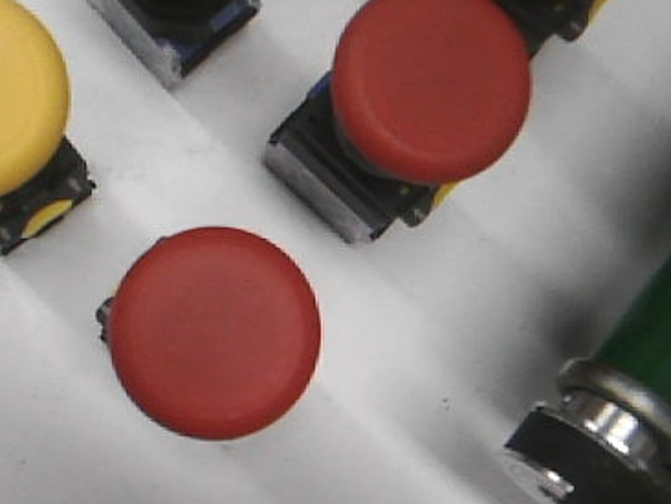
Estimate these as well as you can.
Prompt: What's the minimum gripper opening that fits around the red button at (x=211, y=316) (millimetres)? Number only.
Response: 37

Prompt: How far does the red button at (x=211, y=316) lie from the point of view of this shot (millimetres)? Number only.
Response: 159

